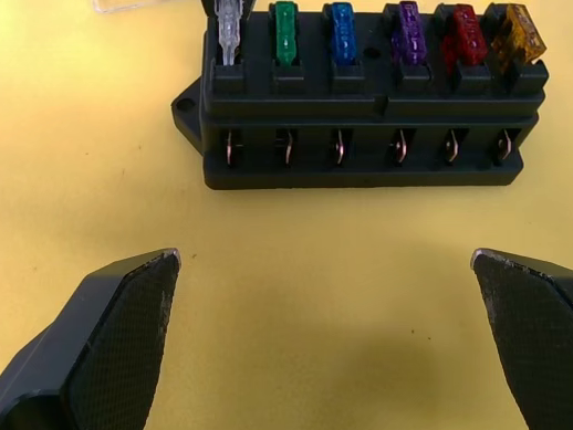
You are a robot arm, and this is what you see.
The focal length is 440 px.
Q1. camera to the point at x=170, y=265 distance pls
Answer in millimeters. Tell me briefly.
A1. Maybe 95 millimeters.

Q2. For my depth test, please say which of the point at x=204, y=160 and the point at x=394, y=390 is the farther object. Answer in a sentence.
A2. It's the point at x=204, y=160.

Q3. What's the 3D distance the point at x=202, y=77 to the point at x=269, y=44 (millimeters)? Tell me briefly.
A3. Roughly 22 millimeters.

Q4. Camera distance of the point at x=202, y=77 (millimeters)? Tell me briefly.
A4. Maybe 119 millimeters.

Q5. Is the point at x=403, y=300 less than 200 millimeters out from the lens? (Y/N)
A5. Y

